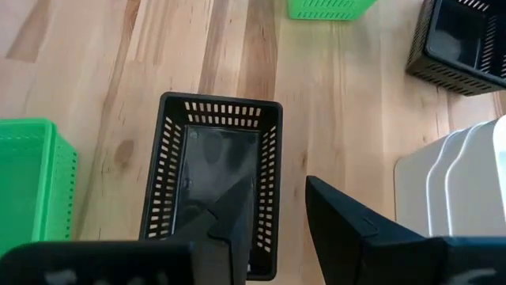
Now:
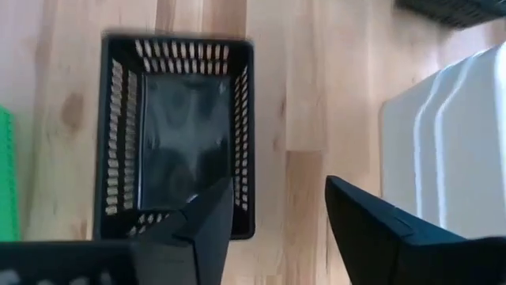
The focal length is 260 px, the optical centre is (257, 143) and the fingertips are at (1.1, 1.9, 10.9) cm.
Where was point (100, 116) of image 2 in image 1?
[153, 157]
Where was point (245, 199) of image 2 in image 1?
[268, 242]
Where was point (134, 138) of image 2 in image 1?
[173, 179]
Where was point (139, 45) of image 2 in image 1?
[187, 102]
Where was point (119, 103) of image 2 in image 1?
[166, 148]
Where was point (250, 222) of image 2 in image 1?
[272, 263]
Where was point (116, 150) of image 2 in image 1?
[160, 189]
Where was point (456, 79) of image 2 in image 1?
[462, 144]
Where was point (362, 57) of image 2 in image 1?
[377, 117]
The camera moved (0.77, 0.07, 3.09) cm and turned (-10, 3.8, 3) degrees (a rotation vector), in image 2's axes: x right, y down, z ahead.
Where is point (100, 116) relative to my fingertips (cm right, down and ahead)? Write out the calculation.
Match in image 1: (153, 157)
Lens distortion: small
With the camera's turn undone = (153, 157) rotated by (10, -3.8, -3) degrees = (132, 117)
Shift in x = 132 - 100 = 32 px
Pixels from centre = 132 - 257 = -125 px
Depth = (focal length * move right - pixels from centre * move ahead) / shift = (260 * 0.77 - (-125) * 3.09) / 32 = (200.2 - (-386.25)) / 32 = 586.45 / 32 = 18.3 cm
Right of the camera = (x - centre x) * depth / focal length = (100 - 257) * 18.3 / 260 = -11.1 cm
Down from the camera = (y - centre y) * depth / focal length = (116 - 143) * 18.3 / 260 = -1.9 cm
Offset = (right, down, depth) - fingertips = (-11.1, -1.9, 18.3) - (1.1, 1.9, 10.9) = (-12.2, -3.8, 7.4) cm
Between the fingers? no
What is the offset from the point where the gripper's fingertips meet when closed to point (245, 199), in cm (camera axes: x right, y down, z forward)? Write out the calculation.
Match in image 1: (268, 242)
Lens distortion: small
With the camera's turn undone = (268, 242) rotated by (10, -3.8, -3) degrees = (254, 193)
Shift in x = 254 - 245 = 9 px, too small to triangulate
Depth by eye ~ 20.4 cm
Right of the camera = (x - centre x) * depth / focal length = (245 - 257) * 20.4 / 260 = -0.9 cm
Down from the camera = (y - centre y) * depth / focal length = (199 - 143) * 20.4 / 260 = 4.4 cm
Offset = (right, down, depth) - fingertips = (-0.9, 4.4, 20.4) - (1.1, 1.9, 10.9) = (-2.0, 2.5, 9.5) cm
Between the fingers? no
